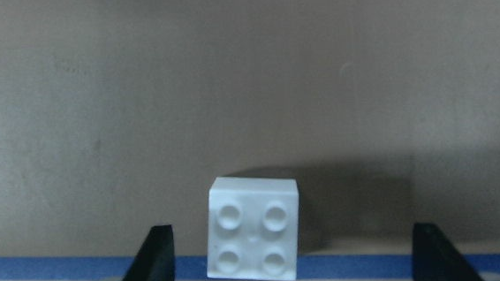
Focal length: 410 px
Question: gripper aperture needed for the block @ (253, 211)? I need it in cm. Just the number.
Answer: 3.2

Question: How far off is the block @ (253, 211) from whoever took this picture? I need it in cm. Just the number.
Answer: 14.7

